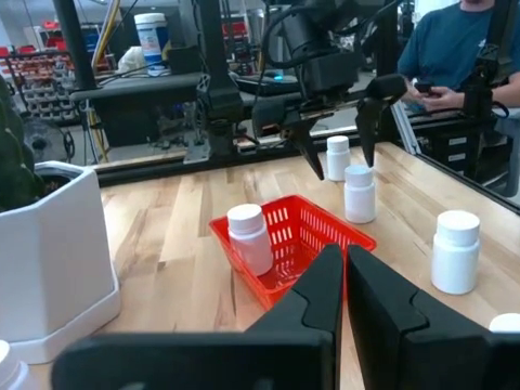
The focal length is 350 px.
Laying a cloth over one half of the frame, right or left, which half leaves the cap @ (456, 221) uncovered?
left
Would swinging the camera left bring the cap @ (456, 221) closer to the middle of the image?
no
